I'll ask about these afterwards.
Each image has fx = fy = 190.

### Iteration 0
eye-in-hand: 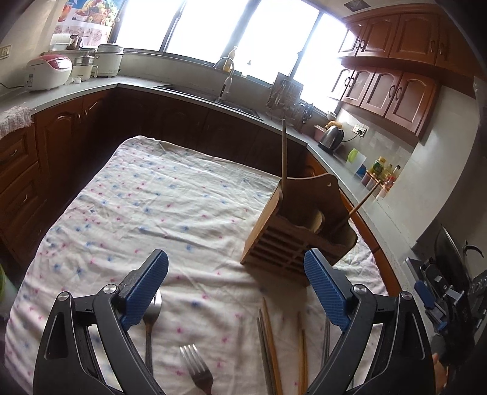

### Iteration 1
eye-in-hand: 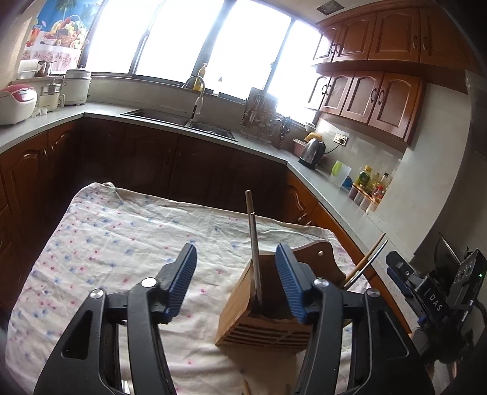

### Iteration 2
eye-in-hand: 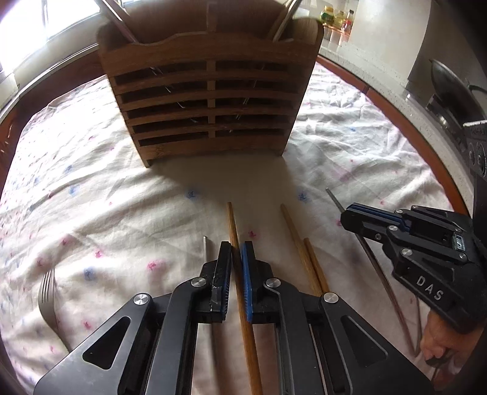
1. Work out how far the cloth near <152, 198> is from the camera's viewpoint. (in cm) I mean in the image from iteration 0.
I'd say 34.4 cm.
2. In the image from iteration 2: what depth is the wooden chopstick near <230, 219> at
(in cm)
Somewhere near 14.3 cm.
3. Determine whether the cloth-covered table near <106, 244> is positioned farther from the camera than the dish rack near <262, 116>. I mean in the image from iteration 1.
no
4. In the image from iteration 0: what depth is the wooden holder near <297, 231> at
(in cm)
The depth is 24.9 cm.
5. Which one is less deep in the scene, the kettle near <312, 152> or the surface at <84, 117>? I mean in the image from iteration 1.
It's the surface at <84, 117>.
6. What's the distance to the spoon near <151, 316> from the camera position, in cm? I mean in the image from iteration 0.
The camera is 17.7 cm from the spoon near <151, 316>.
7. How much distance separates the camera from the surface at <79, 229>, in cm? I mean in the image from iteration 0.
It's about 22.0 cm away.
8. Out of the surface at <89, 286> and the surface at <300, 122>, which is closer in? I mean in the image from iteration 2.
Looks like the surface at <89, 286>.
